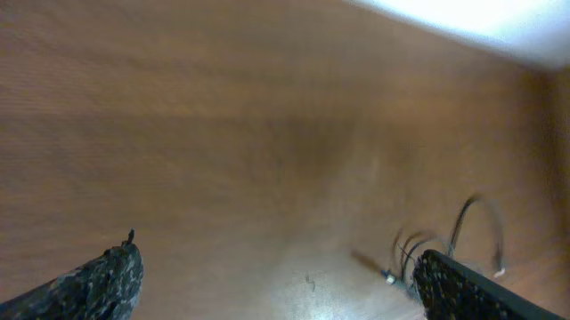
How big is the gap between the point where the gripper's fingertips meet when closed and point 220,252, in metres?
0.156

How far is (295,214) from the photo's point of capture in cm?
27.8

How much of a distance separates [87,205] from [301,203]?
0.174m

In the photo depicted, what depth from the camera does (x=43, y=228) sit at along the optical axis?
178 millimetres

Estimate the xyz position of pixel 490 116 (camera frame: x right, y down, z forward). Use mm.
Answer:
(378, -83, 529)

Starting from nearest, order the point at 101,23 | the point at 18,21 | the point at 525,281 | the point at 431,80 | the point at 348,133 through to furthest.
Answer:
the point at 18,21 < the point at 101,23 < the point at 348,133 < the point at 431,80 < the point at 525,281

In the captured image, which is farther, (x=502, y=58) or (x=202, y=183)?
(x=502, y=58)

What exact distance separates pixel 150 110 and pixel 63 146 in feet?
0.196

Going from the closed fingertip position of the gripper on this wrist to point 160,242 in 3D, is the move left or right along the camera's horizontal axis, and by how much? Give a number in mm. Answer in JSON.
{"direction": "left", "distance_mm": 92}

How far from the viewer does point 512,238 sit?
20.79 inches

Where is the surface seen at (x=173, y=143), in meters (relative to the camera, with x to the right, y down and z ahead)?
(-0.088, -0.013, 0.225)

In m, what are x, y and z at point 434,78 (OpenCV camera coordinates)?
(0.225, -0.125, 0.437)

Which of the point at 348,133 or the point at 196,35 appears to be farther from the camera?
the point at 348,133

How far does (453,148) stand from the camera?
17.57 inches

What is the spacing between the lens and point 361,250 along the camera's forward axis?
1.049ft

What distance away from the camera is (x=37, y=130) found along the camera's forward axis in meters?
0.181

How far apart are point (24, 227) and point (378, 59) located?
0.381 metres

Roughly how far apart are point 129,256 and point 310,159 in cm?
22.1

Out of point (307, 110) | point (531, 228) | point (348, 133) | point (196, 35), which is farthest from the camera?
point (531, 228)

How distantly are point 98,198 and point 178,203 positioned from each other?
0.174 feet

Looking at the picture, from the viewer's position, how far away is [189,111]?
0.767 feet

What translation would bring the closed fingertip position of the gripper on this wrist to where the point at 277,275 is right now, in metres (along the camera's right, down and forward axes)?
(-0.007, 0.070, 0.166)

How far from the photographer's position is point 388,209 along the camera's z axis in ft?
1.150

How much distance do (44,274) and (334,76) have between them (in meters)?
0.300

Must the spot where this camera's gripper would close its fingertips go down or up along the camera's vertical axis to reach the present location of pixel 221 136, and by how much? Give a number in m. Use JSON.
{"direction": "up", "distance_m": 0.054}

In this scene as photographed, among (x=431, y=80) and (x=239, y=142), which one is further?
(x=431, y=80)

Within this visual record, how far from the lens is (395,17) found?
0.398 meters
